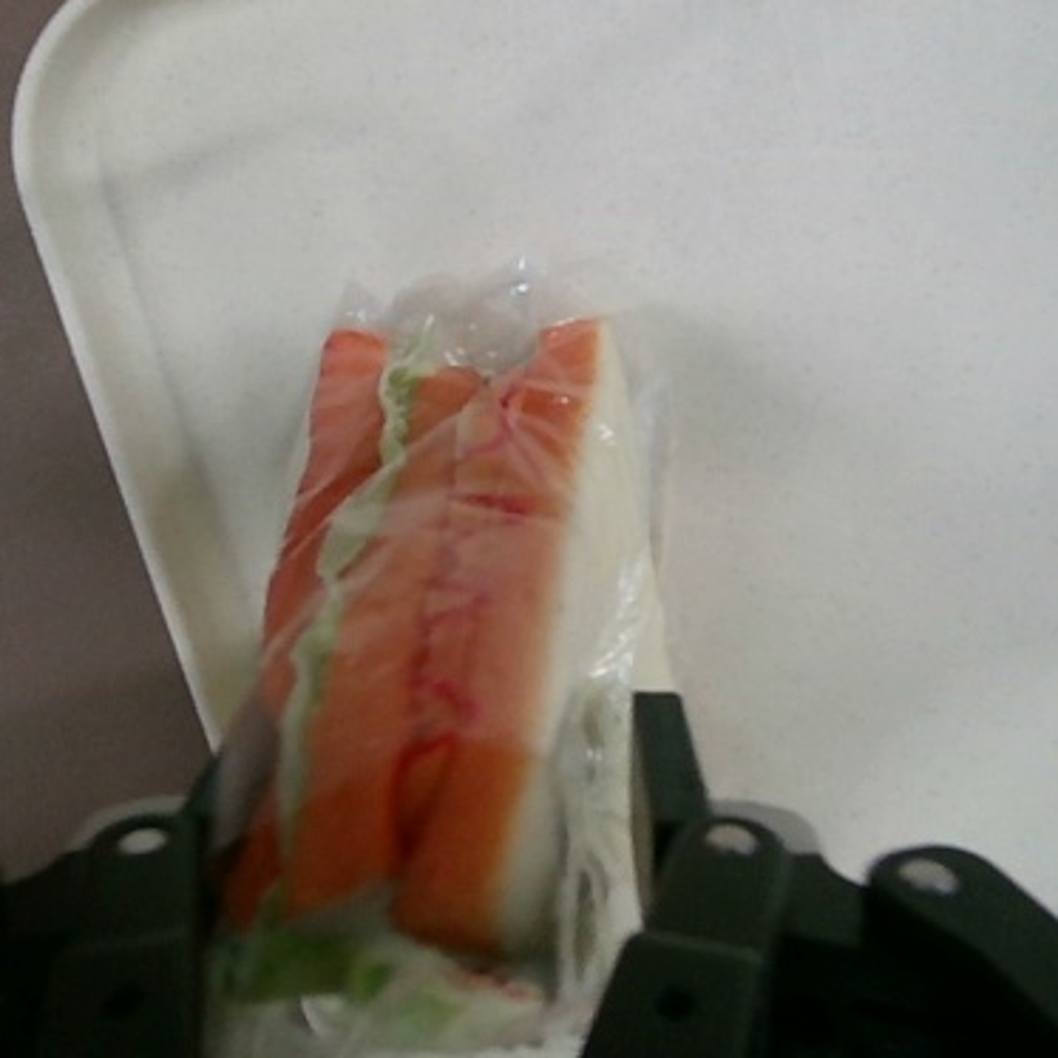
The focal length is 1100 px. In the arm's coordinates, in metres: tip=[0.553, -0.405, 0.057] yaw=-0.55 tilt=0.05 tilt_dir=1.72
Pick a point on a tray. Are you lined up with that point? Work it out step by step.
Tray: pixel (1002, 208)
Going straight down, the gripper lands at: (473, 744)
Error right in the picture ~ 0.093 m
Error up in the picture ~ 0.079 m
Picture right, in the arm's axes = (cos(yaw), sin(yaw)) = (cos(-0.55), sin(-0.55)) = (0.853, -0.523)
Picture up, in the arm's axes = (-sin(yaw), cos(yaw)) = (0.523, 0.853)
Move = error right * picture right + error up * picture up = 0.093 * (0.853, -0.523) + 0.079 * (0.523, 0.853) = (0.121, 0.019) m
Goal = tip + move = (0.553, -0.405) + (0.121, 0.019) = (0.674, -0.386) m
Distance to move = sqrt(0.121**2 + 0.019**2) = 0.122 m
Lined up (within 0.02 m)? 0.122 >= 0.02, so no
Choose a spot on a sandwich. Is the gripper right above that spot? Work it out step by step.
Sandwich: pixel (449, 580)
Going straight down, the gripper lands at: (473, 744)
Error right in the picture ~ -0.002 m
Error up in the picture ~ 0.027 m
Picture right, in the arm's axes = (cos(yaw), sin(yaw)) = (cos(-0.55), sin(-0.55)) = (0.853, -0.523)
Picture up, in the arm's axes = (-sin(yaw), cos(yaw)) = (0.523, 0.853)
Move = error right * picture right + error up * picture up = -0.002 * (0.853, -0.523) + 0.027 * (0.523, 0.853) = (0.012, 0.024) m
Goal = tip + move = (0.553, -0.405) + (0.012, 0.024) = (0.565, -0.381) m
Distance to move = sqrt(0.012**2 + 0.024**2) = 0.027 m
Lined up (within 0.02 m)? 0.027 >= 0.02, so no
